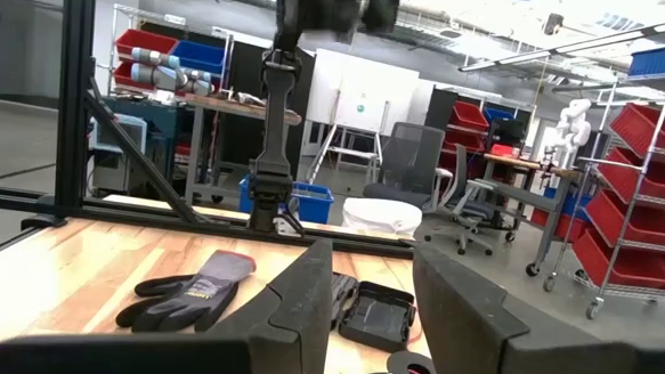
<question>Of the point at column 167, row 152 and the point at column 362, row 351, which is a longer way from the camera?
A) the point at column 362, row 351
B) the point at column 167, row 152</question>
<answer>B) the point at column 167, row 152</answer>
<question>Of the point at column 588, row 122 and the point at column 164, row 228, which is a longer way from the camera?
A) the point at column 164, row 228
B) the point at column 588, row 122</question>
<answer>B) the point at column 588, row 122</answer>
<question>Of the point at column 61, row 257 and the point at column 390, row 266, which is a longer way from the camera?
A) the point at column 390, row 266
B) the point at column 61, row 257</question>
<answer>A) the point at column 390, row 266</answer>
